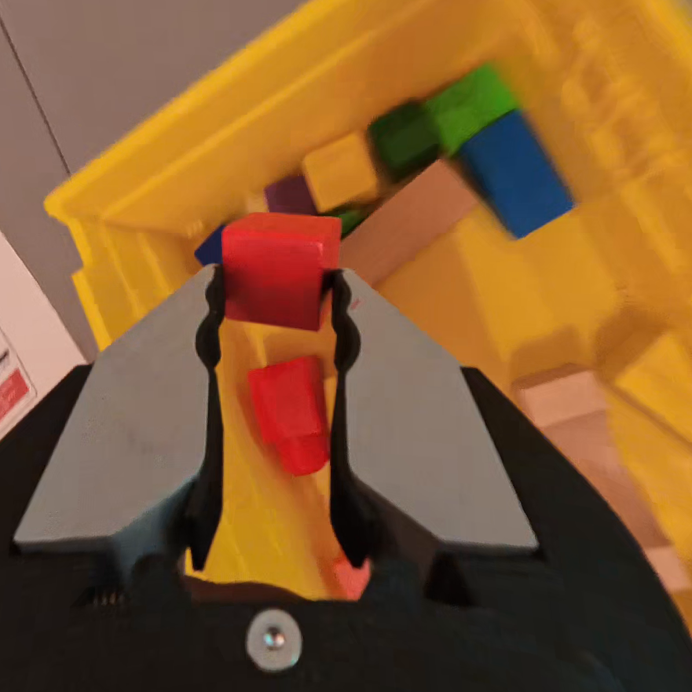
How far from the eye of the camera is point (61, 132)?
28.5cm

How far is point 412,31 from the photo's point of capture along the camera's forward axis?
0.185 metres

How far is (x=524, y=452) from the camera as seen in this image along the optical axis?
0.082 m

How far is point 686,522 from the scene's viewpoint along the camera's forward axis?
0.238 meters

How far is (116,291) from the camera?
191mm

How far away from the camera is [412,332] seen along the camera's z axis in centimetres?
10.7

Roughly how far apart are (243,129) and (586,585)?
18.9 centimetres

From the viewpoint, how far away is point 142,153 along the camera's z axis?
6.82 inches

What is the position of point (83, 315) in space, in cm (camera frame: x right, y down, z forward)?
(-17.9, -2.0, 28.9)

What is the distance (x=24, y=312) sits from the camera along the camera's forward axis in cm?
29.7

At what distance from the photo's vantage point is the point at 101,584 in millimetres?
60

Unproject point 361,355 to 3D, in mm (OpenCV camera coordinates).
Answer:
(2, 2, 98)

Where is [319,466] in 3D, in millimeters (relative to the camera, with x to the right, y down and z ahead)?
(-16, 59, 239)

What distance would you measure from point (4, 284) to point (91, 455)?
12.29 inches

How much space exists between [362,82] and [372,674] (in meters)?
0.210
